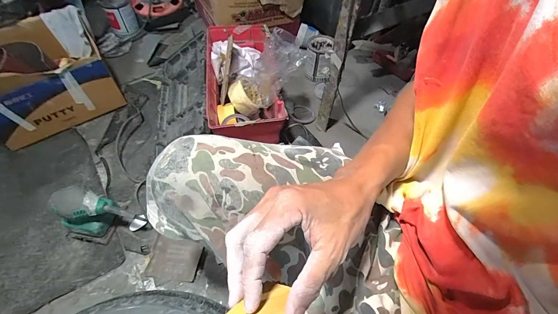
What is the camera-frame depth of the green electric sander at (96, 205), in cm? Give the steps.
Edge pixels: (48, 201), (146, 217)
Physical size across the line of sight ~ 23.0 cm
Apparent size = sqrt((146 - 48)**2 + (217 - 201)**2) = 99 px
Focal length ~ 280 px
Distance from the camera = focal length * physical size / apparent size = 280 * 23.0 / 99 = 65.1 cm
